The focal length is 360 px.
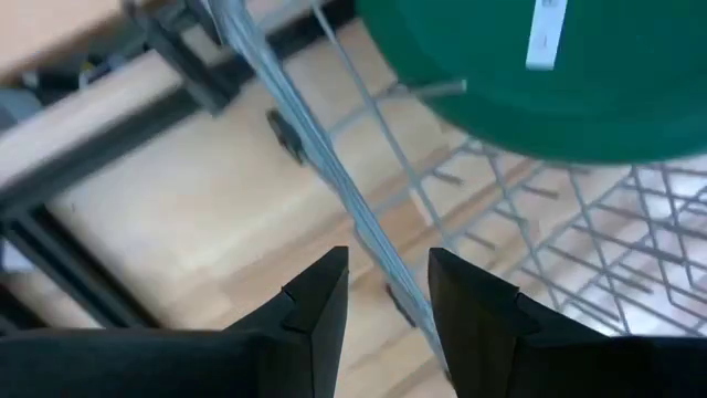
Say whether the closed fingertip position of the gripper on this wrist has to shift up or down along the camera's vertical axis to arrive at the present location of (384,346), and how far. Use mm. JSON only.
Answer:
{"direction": "down", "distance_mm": 119}

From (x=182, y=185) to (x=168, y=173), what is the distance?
0.012 metres

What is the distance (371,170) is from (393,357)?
187mm

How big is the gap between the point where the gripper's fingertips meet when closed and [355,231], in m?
0.187

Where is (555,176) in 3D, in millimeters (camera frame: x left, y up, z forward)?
(-199, 26, 357)

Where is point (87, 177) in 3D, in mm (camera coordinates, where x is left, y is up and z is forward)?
(178, 17, 234)

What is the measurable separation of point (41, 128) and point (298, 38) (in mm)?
169

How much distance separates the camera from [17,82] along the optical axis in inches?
8.40

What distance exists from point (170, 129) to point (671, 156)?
0.285m

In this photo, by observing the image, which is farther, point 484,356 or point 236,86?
point 236,86

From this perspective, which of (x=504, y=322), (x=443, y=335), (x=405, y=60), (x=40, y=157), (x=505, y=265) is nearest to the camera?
(x=504, y=322)

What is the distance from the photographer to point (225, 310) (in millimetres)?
284

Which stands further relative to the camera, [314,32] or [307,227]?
[307,227]

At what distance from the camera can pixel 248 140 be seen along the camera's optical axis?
0.851ft

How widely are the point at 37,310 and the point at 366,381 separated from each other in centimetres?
26.8

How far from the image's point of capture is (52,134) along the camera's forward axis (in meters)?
0.219

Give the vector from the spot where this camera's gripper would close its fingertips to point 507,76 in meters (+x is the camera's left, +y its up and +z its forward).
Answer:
(-0.061, 0.078, 0.058)

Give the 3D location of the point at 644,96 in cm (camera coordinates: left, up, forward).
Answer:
(-12.3, 4.5, 15.1)

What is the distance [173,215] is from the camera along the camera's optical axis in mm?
255

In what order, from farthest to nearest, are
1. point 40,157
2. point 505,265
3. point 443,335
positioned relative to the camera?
point 505,265 > point 40,157 > point 443,335

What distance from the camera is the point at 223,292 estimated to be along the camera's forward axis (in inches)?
11.02

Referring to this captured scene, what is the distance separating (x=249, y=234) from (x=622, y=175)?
394mm

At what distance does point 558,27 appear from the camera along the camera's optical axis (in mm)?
149

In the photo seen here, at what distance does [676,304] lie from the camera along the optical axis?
462mm

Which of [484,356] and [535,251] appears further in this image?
[535,251]

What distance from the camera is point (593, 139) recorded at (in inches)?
6.66

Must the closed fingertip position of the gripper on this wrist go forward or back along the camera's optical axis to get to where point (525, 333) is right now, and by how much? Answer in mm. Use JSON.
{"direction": "back", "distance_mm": 51}
